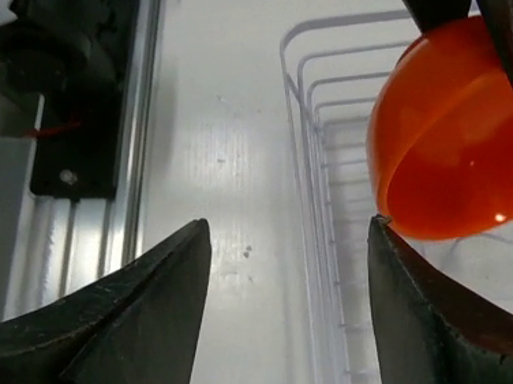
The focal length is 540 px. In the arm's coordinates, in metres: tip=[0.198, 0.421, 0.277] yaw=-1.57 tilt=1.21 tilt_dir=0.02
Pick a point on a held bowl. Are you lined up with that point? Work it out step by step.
Held bowl: at (500, 138)
Spot straight below the gripper: (320, 311)
Gap right in the image: about 0.088 m
Gap up in the image: about 0.064 m
Image right, in the arm's axes = (cos(yaw), sin(yaw)) = (cos(-1.57), sin(-1.57)) = (0.001, -1.000)
Image up, in the arm's axes = (-sin(yaw), cos(yaw)) = (1.000, 0.001)
Move = gap right * image right + gap up * image up = 0.088 * (0.001, -1.000) + 0.064 * (1.000, 0.001) = (0.064, -0.088) m
New position = tip + move = (0.198, 0.421) + (0.064, -0.088) = (0.262, 0.333) m
Distance to move = sqrt(0.064^2 + (-0.088)^2) = 0.109 m
Lined up (within 0.02 m)? 0.109 >= 0.02, so no
